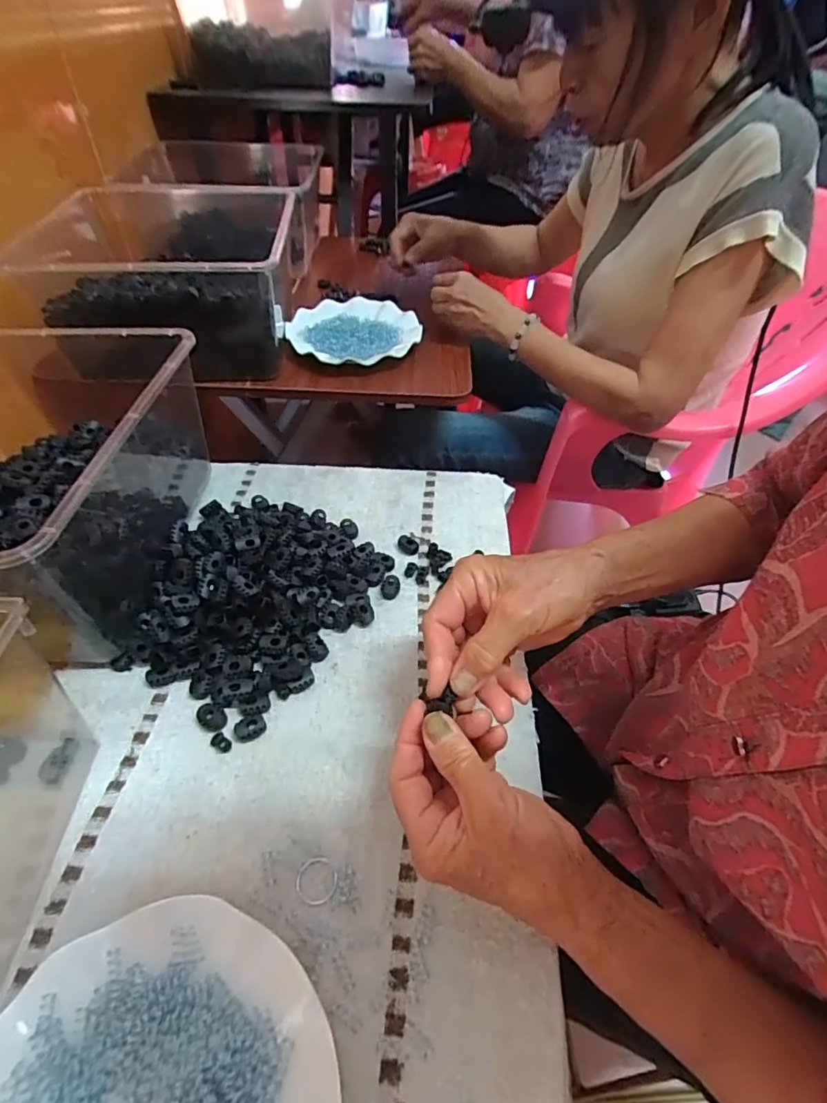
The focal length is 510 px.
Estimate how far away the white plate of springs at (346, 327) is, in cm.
72.7
